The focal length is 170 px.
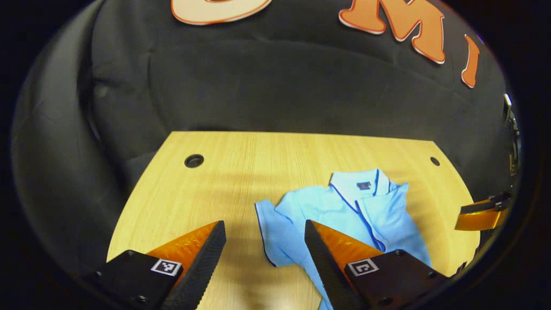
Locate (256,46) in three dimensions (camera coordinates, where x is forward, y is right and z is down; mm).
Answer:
(320, -41, -285)

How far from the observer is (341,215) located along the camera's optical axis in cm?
32.0

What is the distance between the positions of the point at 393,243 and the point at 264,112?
495 millimetres

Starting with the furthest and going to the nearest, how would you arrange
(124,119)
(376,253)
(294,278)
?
(124,119), (294,278), (376,253)

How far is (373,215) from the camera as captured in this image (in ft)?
1.008

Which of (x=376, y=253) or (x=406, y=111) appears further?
(x=406, y=111)

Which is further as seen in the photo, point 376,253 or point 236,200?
point 236,200

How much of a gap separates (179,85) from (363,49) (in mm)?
504

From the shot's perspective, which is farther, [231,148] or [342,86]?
[231,148]

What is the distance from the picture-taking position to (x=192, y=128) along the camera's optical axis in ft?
1.708

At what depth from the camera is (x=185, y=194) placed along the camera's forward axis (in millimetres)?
350

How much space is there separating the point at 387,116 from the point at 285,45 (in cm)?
39.0

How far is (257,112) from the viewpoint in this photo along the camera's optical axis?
0.473 meters

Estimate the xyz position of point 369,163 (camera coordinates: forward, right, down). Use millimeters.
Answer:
(466, 289, 29)

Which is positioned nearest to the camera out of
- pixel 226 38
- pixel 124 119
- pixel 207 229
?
pixel 207 229

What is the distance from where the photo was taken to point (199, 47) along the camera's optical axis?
315 mm

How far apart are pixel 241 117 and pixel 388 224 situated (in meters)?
0.502

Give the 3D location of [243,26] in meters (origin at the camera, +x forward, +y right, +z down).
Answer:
(0.277, -0.066, -0.331)

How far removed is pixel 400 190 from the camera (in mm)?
352

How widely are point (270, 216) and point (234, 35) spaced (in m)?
0.464

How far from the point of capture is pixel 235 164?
44.3 cm

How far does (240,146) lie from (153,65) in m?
0.401

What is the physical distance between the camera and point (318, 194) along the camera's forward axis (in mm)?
368
